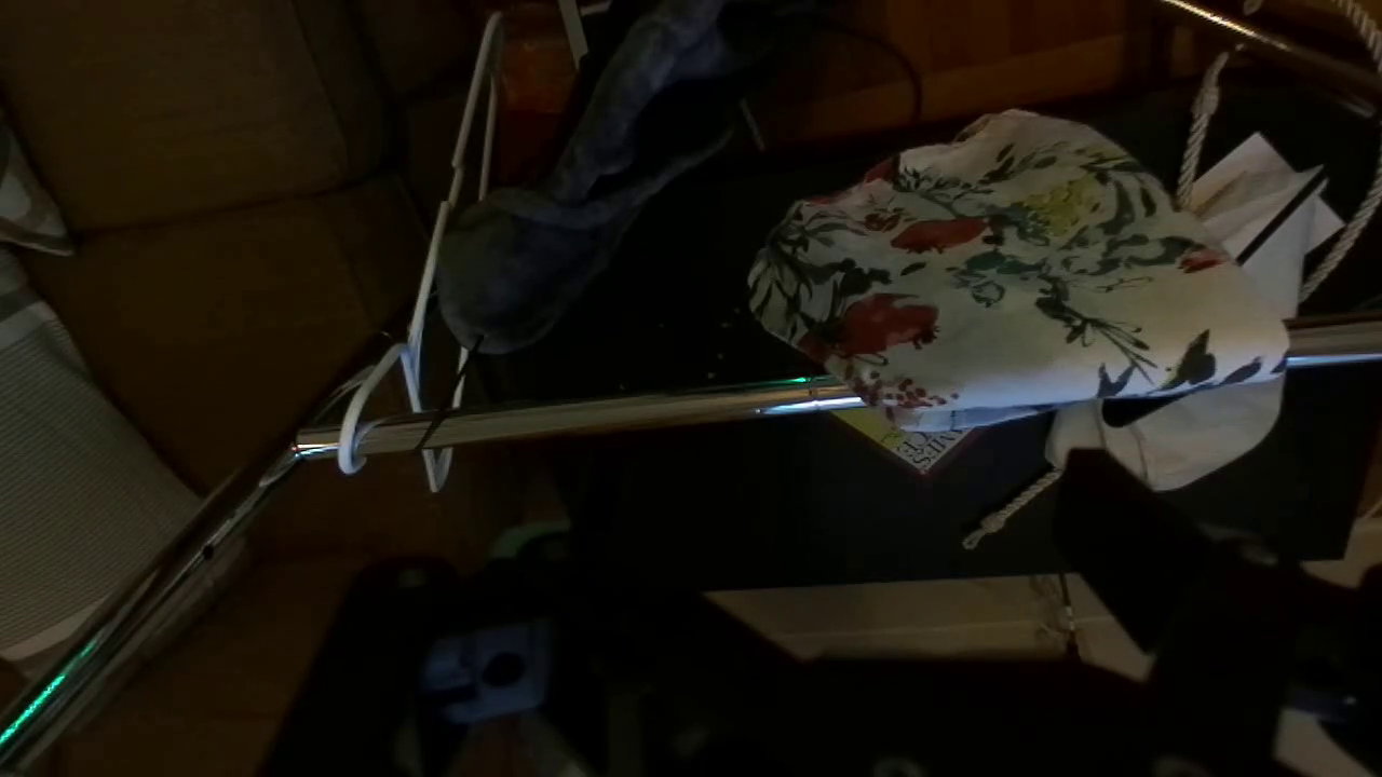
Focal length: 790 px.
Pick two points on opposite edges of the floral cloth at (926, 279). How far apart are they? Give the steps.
Real span: about 25.9 cm
Edge pixels: (748, 308), (1207, 234)
Span in pixels = sqrt((1207 - 748)^2 + (308 - 234)^2) = 465 px
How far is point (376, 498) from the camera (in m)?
1.052
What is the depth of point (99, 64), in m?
0.750
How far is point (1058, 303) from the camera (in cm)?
37.8
